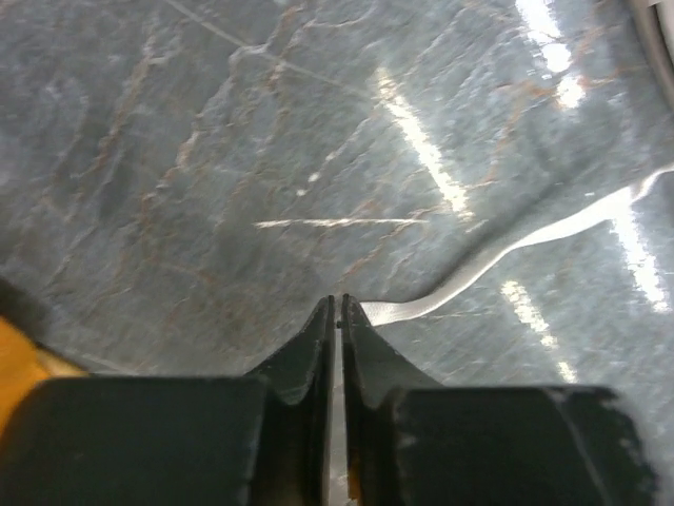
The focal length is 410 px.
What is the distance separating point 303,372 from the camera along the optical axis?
0.269ft

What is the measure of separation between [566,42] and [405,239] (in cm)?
9.5

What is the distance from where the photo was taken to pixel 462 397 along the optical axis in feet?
0.11

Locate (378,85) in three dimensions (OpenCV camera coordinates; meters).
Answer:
(0.012, -0.059, 0.144)

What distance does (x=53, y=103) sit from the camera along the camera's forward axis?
123 mm

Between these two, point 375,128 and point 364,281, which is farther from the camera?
point 364,281

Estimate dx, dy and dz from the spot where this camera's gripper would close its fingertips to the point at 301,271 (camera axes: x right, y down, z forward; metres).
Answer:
(-0.014, -0.012, 0.011)

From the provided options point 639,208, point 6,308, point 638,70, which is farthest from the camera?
point 639,208

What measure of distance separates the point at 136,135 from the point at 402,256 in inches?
4.16

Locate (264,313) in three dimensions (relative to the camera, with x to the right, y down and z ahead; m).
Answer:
(-0.031, 0.023, 0.163)

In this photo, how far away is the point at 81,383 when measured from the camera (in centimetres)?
3.4

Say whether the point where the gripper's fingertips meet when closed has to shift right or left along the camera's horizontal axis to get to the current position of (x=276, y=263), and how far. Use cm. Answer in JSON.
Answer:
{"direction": "left", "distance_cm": 2.4}

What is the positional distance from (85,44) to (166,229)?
0.195 feet

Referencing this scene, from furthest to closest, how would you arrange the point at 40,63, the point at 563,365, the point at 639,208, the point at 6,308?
the point at 563,365 → the point at 639,208 → the point at 6,308 → the point at 40,63

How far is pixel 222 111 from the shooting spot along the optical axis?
13.5cm

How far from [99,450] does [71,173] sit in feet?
0.42

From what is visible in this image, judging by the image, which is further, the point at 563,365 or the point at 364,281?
the point at 563,365

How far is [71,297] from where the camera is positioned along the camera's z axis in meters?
0.14

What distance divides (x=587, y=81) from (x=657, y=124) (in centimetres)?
4.4

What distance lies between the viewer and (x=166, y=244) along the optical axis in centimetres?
14.5

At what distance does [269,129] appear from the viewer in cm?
14.0

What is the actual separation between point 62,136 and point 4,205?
29 millimetres

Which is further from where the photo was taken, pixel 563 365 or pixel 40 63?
pixel 563 365

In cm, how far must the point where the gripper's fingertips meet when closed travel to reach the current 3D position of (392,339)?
4.4

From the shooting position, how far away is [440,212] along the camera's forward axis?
0.17 metres

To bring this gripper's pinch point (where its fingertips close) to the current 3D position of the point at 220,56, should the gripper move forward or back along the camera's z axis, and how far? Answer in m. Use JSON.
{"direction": "back", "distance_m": 0.020}

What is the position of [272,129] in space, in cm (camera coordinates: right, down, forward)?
(-2.4, -4.3, 14.0)
